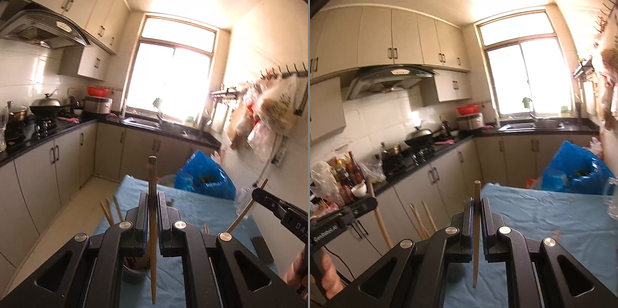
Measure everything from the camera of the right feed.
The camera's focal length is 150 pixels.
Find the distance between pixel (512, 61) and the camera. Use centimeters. Roughly 173.2 centimeters.
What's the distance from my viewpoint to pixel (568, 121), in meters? Roughly 1.469 meters.
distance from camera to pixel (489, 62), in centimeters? Roughly 192.0 centimeters.
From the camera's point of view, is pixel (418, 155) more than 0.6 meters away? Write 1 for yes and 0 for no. 1
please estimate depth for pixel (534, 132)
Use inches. Roughly 53.4 inches.
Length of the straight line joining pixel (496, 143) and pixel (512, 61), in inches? Roughly 51.0 inches.
